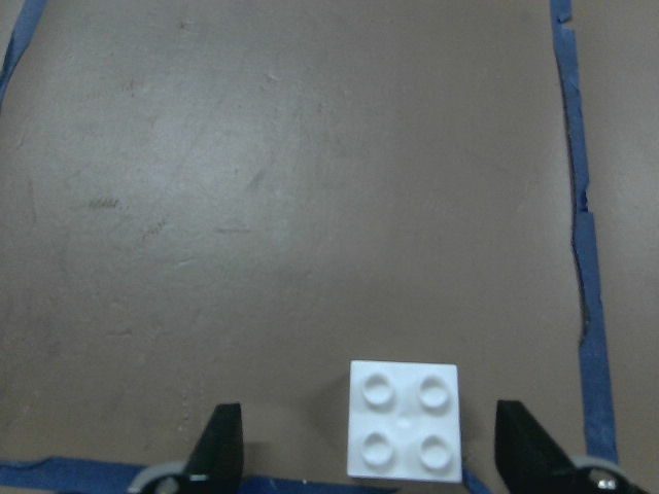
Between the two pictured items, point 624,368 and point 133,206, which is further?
point 133,206

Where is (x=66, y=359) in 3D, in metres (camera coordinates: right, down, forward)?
(-0.092, 0.040, 0.163)

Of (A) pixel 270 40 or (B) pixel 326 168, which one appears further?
(A) pixel 270 40

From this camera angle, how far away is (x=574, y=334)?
167mm

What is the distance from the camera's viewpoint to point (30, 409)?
157 mm

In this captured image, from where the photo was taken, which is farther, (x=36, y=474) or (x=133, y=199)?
(x=133, y=199)

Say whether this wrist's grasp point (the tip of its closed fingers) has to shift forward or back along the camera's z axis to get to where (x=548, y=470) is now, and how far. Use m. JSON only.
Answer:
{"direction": "back", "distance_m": 0.048}

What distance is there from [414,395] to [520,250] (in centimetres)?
7.4

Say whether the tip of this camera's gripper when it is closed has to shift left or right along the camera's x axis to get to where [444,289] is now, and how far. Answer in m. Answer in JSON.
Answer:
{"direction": "right", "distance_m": 0.028}

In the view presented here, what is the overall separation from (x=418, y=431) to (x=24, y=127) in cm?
19.3

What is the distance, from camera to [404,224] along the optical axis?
181 millimetres

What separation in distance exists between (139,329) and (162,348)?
1.1 centimetres

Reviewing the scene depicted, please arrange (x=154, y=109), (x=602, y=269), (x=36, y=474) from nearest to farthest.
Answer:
1. (x=36, y=474)
2. (x=602, y=269)
3. (x=154, y=109)

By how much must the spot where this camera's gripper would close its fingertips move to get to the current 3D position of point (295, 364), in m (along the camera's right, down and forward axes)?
(-0.025, -0.019, 0.003)

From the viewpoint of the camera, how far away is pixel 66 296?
6.72 inches

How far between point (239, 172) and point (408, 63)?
0.088 meters

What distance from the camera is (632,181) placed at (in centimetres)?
18.8

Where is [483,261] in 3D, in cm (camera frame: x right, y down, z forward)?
(5.5, 0.7, 17.6)

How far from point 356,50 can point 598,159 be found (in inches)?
4.37

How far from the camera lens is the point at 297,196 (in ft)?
0.607

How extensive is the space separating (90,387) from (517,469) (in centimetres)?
13.7

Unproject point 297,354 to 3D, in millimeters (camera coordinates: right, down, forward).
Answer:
(-13, 38, 164)

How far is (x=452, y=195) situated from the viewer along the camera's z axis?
0.185m

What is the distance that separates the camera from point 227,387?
160 millimetres

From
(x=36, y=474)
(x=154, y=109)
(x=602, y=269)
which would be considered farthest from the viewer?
(x=154, y=109)

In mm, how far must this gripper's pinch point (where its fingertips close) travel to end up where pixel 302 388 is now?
25

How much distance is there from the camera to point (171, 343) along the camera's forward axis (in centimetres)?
16.5
